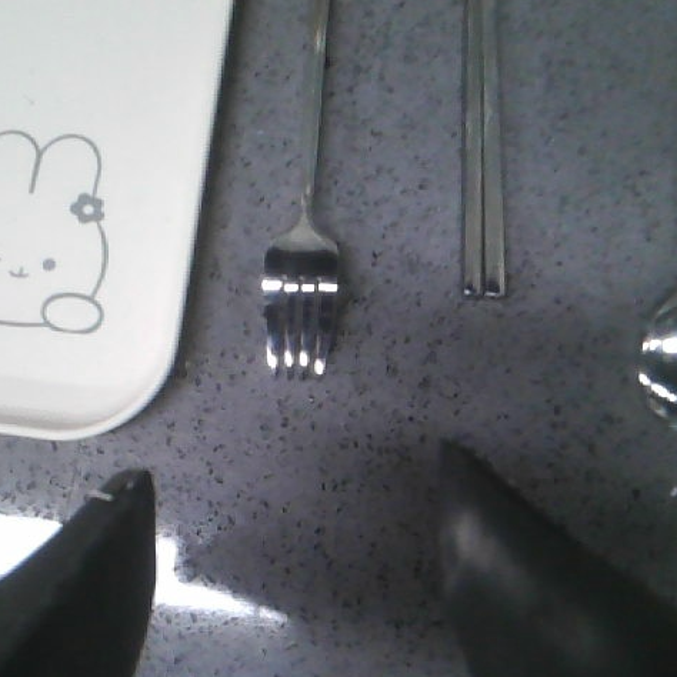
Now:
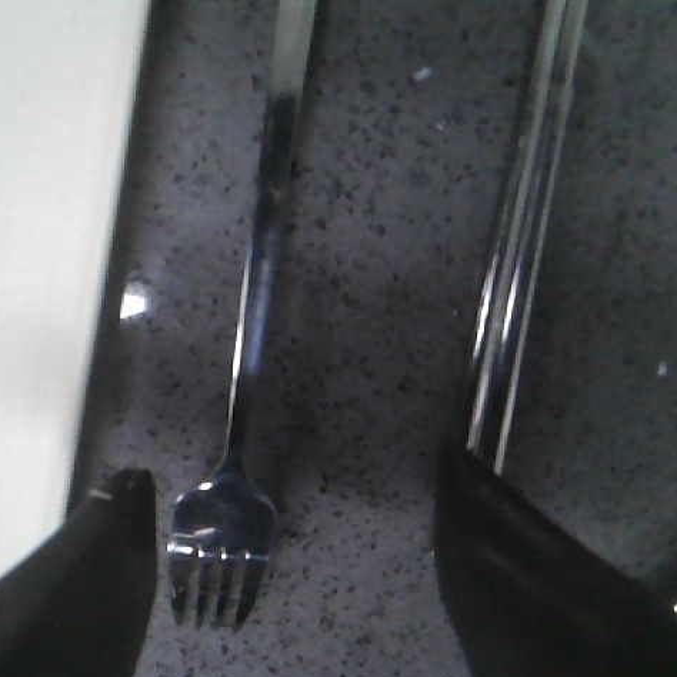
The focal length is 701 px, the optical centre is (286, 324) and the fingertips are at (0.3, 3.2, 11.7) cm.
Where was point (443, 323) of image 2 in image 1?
[442, 141]
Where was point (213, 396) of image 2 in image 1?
[288, 204]
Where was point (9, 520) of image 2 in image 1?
[148, 296]
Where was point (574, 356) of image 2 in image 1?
[542, 153]
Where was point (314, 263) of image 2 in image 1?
[349, 113]
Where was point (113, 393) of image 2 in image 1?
[219, 208]
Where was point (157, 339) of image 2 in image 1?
[248, 170]
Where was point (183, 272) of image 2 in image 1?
[263, 126]
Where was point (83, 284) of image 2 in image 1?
[199, 133]
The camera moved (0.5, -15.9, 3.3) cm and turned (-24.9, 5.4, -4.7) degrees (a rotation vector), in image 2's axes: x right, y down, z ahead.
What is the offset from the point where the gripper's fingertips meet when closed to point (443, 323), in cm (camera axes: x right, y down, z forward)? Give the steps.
Same point in image 1: (442, 141)
Lens distortion: small
With the camera's turn undone = (442, 141) rotated by (24.9, -5.4, 4.7) degrees = (434, -230)
Disparity in y = -230 - 323 = -553 px
Pixels from centre = -230 - 324 = -554 px
Depth = (focal length * move down - pixels from centre * move ahead) / disparity = (701 * (-15.9) - (-554) * 3.3) / (-553) = (-11145.9 - (-1828.2)) / (-553) = -9317.7 / (-553) = 16.8 cm
Right of the camera = (x - centre x) * depth / focal length = (443 - 286) * 16.8 / 701 = 3.8 cm
Down from the camera = (y - centre y) * depth / focal length = (323 - 324) * 16.8 / 701 = 0.0 cm
From the fingertips = (right, down, depth) - fingertips = (3.8, 0.0, 16.8) - (0.3, 3.2, 11.7) = (3.5, -3.2, 5.1) cm
Between the fingers? no
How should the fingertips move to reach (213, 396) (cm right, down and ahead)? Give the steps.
Same point in image 1: (288, 204)
Lens distortion: small
With the camera's turn undone = (288, 204) rotated by (24.9, -5.4, 4.7) degrees = (241, -163)
Disparity in y = -163 - 396 = -559 px
Pixels from centre = -163 - 324 = -487 px
Depth = (focal length * move down - pixels from centre * move ahead) / disparity = (701 * (-15.9) - (-487) * 3.3) / (-559) = (-11145.9 - (-1607.1)) / (-559) = -9538.8 / (-559) = 17.1 cm
Right of the camera = (x - centre x) * depth / focal length = (213 - 286) * 17.1 / 701 = -1.8 cm
Down from the camera = (y - centre y) * depth / focal length = (396 - 324) * 17.1 / 701 = 1.8 cm
From the fingertips = (right, down, depth) - fingertips = (-1.8, 1.8, 17.1) - (0.3, 3.2, 11.7) = (-2.1, -1.4, 5.4) cm
Between the fingers? no
